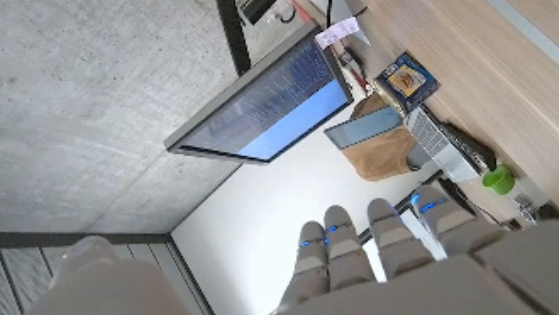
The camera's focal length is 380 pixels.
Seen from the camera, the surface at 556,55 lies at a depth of 0.3 m.
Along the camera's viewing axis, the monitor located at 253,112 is 0.9 m out.
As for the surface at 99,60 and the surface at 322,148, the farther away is the surface at 322,148.
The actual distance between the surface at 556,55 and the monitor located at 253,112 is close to 0.6 m.
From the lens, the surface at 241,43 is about 1.0 m away.
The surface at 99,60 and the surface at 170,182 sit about 1.0 m from each other.
